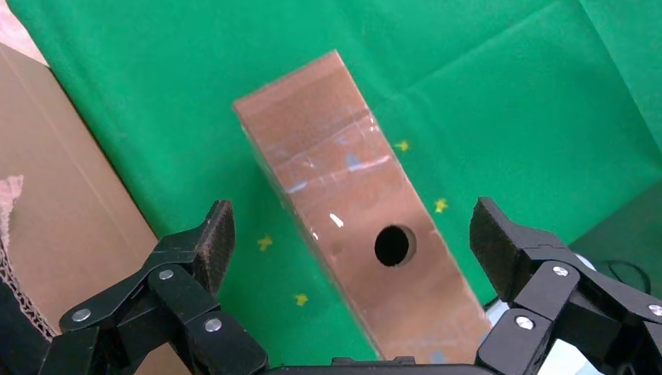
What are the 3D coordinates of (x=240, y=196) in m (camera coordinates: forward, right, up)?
(0.383, -0.094, -0.009)

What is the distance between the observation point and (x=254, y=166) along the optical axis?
15.18 inches

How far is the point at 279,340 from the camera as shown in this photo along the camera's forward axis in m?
0.395

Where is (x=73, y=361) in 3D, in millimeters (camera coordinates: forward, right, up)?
(77, -54, -37)

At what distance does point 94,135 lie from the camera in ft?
1.171

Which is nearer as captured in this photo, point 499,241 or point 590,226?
point 499,241

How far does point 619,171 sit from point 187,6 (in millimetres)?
535

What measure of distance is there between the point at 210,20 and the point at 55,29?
143 millimetres

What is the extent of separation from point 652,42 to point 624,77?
0.194ft

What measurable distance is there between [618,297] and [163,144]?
372mm

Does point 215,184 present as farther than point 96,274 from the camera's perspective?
Yes

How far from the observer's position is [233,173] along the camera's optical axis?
15.03 inches

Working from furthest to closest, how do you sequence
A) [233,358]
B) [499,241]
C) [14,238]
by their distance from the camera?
[14,238]
[499,241]
[233,358]

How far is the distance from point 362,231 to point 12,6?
1.322 ft

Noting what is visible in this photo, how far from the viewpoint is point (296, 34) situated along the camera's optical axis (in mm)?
388

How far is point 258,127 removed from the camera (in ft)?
0.508

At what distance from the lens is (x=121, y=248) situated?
0.285 metres

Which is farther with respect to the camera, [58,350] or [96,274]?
[96,274]

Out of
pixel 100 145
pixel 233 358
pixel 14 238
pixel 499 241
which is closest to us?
pixel 233 358

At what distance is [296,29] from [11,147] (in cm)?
26.9

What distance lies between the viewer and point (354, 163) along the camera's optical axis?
0.530ft

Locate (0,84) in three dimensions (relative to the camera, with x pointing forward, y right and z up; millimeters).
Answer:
(256, -231, 72)

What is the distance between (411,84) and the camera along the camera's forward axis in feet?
1.346
